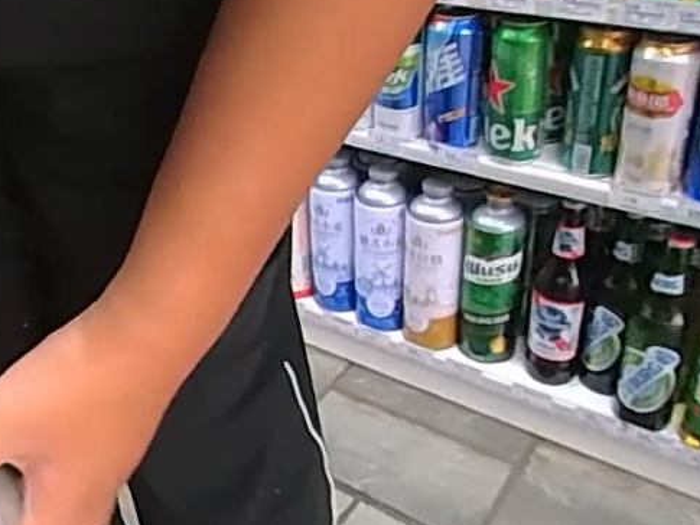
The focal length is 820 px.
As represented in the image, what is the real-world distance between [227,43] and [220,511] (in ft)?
1.07

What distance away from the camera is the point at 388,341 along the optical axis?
1.20m

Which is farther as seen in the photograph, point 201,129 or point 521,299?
point 521,299

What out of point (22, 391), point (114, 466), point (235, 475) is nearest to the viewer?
point (22, 391)

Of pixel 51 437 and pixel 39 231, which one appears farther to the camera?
pixel 39 231

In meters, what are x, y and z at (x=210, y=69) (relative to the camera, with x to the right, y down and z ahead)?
(-0.058, -0.080, 0.338)

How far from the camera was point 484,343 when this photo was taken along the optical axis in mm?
1134

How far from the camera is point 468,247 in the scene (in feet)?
3.51

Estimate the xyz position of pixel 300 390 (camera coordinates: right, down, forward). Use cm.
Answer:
(-3.7, 9.4, 60.5)

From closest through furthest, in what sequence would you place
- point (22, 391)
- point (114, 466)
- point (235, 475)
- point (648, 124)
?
point (22, 391) < point (114, 466) < point (235, 475) < point (648, 124)

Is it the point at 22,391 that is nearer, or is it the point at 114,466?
the point at 22,391

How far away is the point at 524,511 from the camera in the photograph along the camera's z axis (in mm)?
1078

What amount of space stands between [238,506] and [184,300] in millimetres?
247

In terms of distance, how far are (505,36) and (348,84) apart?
647 mm

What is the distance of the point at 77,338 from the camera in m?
0.33

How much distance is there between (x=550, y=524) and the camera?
3.484 feet

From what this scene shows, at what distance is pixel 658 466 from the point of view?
1061mm

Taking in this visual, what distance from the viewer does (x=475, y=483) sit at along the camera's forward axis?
3.696 ft

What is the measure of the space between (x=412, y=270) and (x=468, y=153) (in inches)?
7.93

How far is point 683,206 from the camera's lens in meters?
0.89

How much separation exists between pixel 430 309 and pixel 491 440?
0.686 ft

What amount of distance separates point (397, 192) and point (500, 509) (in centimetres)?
43.2

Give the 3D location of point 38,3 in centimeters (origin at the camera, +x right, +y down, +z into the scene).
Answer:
(-14.5, -12.1, 37.2)
